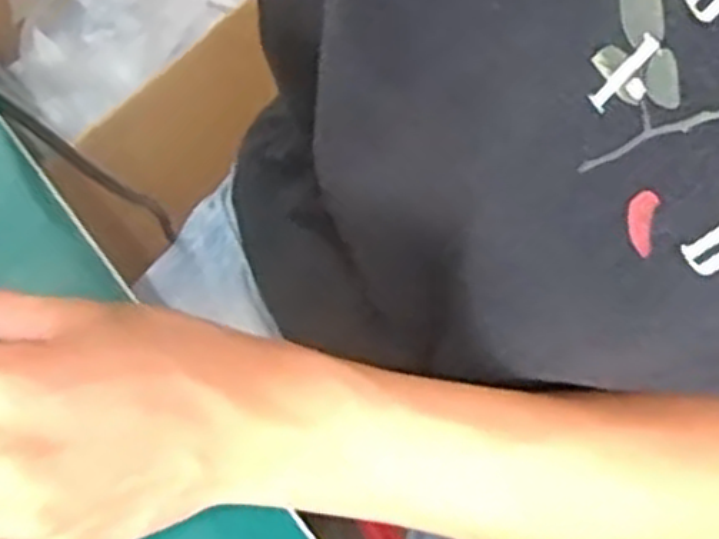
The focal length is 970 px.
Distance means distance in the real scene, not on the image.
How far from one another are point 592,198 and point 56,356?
0.559ft

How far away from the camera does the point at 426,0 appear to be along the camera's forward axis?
0.968 feet

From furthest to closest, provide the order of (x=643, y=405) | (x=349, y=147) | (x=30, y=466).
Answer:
(x=349, y=147) → (x=643, y=405) → (x=30, y=466)

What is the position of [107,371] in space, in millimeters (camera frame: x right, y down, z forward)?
(-81, 33, 307)

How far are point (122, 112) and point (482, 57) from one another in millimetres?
602

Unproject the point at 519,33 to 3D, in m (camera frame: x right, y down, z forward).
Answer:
(0.043, -0.064, 0.271)

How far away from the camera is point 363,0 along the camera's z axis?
0.317m

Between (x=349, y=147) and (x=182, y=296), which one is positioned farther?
(x=182, y=296)

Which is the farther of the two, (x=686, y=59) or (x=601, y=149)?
(x=601, y=149)

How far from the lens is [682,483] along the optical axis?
31.4cm

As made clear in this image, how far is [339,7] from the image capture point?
1.074ft

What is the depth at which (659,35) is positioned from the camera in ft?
0.743

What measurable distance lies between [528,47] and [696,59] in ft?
0.195

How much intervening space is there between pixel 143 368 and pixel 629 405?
16.0 centimetres

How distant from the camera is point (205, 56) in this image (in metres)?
0.865

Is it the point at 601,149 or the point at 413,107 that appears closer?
the point at 601,149

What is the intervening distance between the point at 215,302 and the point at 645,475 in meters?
0.310

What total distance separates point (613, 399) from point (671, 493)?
0.114ft

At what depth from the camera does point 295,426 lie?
318 mm

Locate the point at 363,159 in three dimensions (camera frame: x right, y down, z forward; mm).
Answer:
(1, -40, 356)

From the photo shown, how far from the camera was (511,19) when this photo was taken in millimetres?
271

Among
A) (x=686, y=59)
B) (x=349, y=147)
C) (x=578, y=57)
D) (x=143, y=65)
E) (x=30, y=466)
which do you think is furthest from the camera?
(x=143, y=65)

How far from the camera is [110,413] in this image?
0.302 metres
